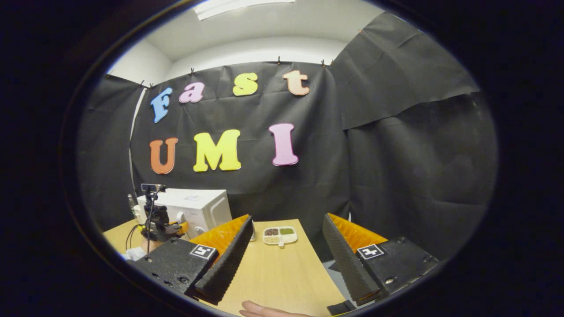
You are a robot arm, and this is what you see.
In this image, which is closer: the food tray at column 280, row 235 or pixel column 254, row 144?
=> the food tray at column 280, row 235
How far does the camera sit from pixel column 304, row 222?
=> 90.1 centimetres
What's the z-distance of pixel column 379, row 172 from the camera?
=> 62.7 centimetres
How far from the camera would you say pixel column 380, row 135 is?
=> 60.3 centimetres
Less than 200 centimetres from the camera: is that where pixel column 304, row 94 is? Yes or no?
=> yes
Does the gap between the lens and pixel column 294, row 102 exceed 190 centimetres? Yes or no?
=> no
